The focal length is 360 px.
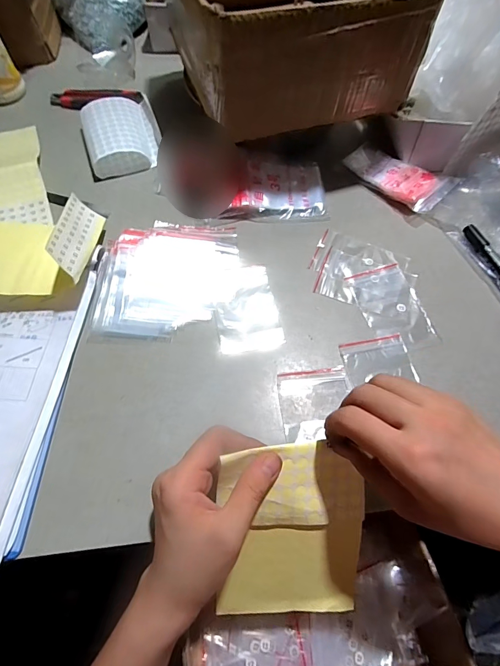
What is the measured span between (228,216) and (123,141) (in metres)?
0.183

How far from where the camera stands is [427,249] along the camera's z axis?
43.8 cm

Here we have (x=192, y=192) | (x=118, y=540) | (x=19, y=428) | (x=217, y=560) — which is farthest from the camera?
(x=192, y=192)

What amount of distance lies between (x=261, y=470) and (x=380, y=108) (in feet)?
1.444

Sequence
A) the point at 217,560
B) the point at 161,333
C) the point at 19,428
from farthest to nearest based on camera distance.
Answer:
1. the point at 161,333
2. the point at 19,428
3. the point at 217,560

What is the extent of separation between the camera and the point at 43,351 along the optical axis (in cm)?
36.3

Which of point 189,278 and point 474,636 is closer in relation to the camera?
point 189,278

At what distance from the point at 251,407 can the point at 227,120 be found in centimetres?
31.0

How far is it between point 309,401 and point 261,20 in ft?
1.152

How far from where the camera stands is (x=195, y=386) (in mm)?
359

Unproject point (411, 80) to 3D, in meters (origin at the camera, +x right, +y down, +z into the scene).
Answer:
(0.187, -0.293, 0.416)

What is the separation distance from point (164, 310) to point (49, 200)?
237mm

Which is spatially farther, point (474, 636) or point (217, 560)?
point (474, 636)

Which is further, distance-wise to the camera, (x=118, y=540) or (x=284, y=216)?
(x=284, y=216)

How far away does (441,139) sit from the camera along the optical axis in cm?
46.7

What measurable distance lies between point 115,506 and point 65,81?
0.670 m

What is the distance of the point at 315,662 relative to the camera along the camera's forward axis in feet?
1.143

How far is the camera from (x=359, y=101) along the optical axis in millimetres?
416

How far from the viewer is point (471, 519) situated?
209 mm

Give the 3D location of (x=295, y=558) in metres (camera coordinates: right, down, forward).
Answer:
(0.039, 0.195, 0.311)

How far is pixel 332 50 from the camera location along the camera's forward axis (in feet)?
1.172

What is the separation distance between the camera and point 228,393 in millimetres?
358

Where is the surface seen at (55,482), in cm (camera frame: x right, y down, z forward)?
(-16.9, 13.0, 31.2)
